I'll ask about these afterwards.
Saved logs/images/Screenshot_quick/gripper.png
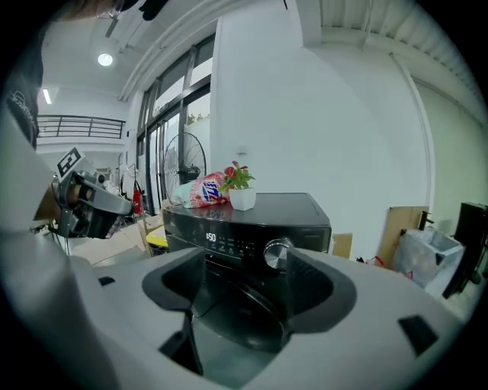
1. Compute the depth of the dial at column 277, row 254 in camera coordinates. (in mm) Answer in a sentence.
Looking through the camera, the dial at column 277, row 254 is about 211 mm away.
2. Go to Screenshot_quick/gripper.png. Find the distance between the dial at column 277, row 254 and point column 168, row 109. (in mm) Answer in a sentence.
From the dial at column 277, row 254 to point column 168, row 109 it is 3018 mm.
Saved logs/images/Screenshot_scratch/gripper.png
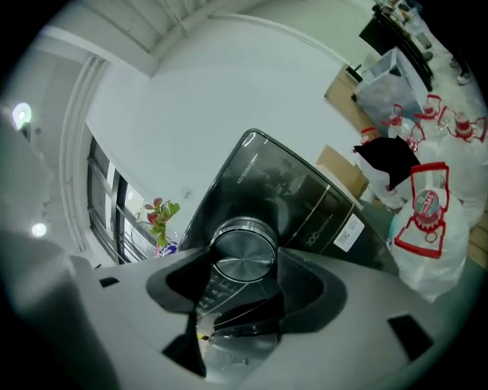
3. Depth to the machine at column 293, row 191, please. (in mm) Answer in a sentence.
In camera coordinates, the machine at column 293, row 191 has a depth of 101 mm.
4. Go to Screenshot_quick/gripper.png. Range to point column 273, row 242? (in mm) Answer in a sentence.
The photo places point column 273, row 242 at a depth of 223 mm.
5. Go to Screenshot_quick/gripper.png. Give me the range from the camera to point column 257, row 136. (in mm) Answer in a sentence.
The estimated depth of point column 257, row 136 from the camera is 1000 mm.
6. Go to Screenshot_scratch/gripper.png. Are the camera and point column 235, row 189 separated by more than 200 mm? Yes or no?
no
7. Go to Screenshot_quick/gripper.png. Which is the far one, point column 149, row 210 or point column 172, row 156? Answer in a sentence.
Seen from the camera, of point column 149, row 210 and point column 172, row 156 the further one is point column 149, row 210.
